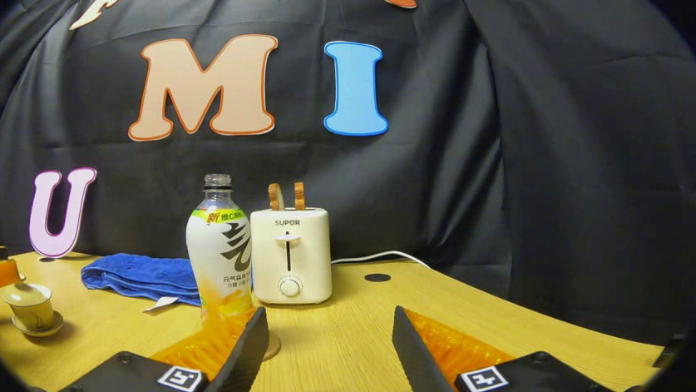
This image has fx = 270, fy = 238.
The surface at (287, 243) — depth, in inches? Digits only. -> 15.0
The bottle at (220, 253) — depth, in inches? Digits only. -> 8.4
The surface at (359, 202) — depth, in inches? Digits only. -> 25.7
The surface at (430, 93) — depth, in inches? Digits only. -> 26.2
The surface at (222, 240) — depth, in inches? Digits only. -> 8.4
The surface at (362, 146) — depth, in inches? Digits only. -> 25.9
